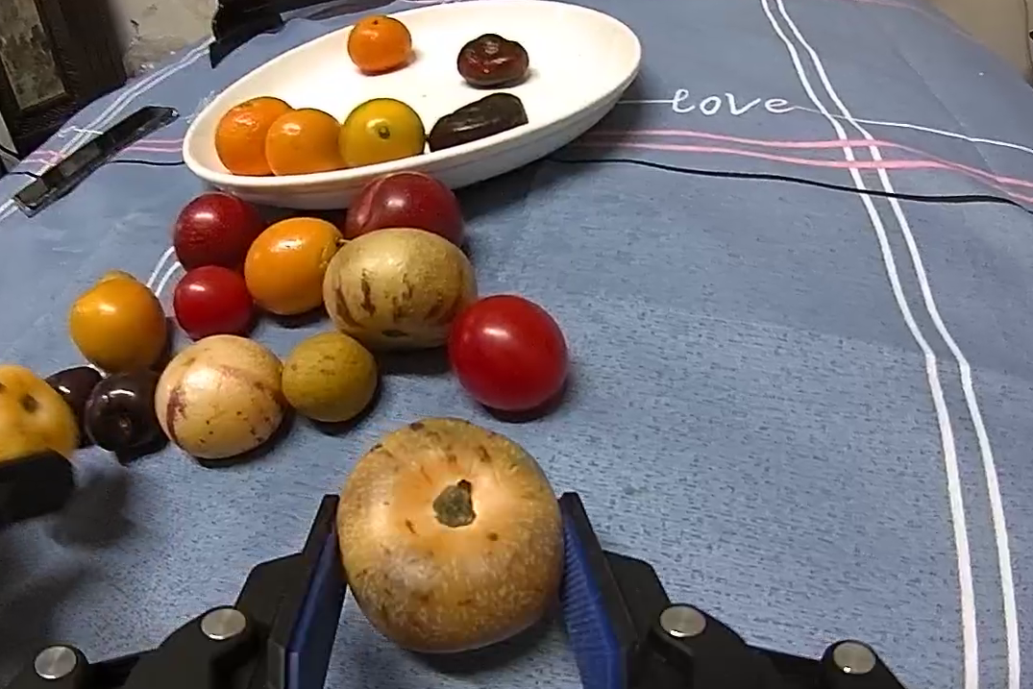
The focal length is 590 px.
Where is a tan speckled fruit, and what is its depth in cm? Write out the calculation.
Location: (450, 512)
Edges: (343, 560), (558, 506)
Span in pixels = sqrt((558 - 343)^2 + (560 - 506)^2) = 222 px
True span: about 4.0 cm
Depth = focal length * true span / span in pixels = 590 * 4.0 / 222 = 10.6 cm
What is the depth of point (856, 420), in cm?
13.2
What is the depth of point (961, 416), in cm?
12.2
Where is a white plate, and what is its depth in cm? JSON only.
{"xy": [583, 52], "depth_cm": 30.6}
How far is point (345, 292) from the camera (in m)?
0.158
